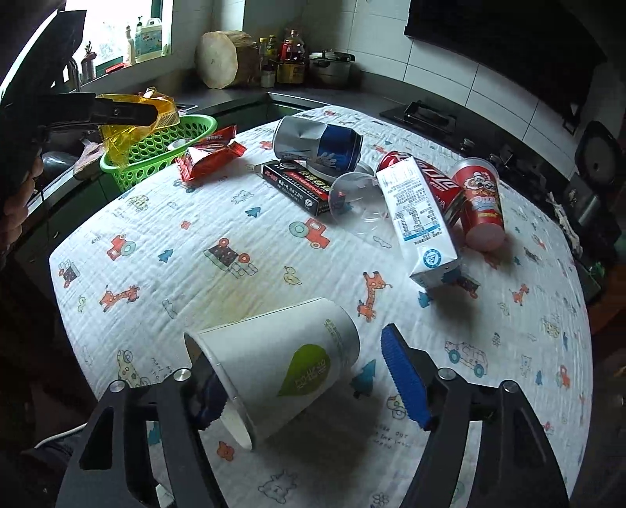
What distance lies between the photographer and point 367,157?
1.260ft

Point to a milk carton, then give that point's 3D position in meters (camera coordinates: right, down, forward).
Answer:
(419, 219), at (0.086, -0.038, 0.178)

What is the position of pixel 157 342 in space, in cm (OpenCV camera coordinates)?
(-12.3, 6.1, 15.6)

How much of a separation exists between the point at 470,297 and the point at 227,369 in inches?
9.59

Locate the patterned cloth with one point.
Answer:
(235, 254)

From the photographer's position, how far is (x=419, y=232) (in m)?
0.176

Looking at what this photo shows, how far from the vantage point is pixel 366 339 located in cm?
18.1

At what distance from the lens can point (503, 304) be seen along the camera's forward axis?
21.5 cm

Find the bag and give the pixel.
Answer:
(123, 138)

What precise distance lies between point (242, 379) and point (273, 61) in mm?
1163

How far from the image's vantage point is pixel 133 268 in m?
0.195

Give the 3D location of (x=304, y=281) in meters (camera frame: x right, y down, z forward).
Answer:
(-0.007, 0.013, 0.210)

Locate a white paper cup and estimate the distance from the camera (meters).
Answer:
[282,367], 0.093 meters

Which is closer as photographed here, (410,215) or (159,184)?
(410,215)

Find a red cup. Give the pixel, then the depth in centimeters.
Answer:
(481,203), 23.6 centimeters

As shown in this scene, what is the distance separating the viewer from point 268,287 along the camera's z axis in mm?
202

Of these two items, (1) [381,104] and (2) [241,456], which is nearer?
(2) [241,456]

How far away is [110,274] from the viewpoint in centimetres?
18.5

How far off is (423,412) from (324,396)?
10.1 centimetres

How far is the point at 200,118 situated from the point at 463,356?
0.652 metres

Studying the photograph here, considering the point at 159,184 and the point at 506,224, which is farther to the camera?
the point at 506,224

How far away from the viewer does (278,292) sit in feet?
0.656
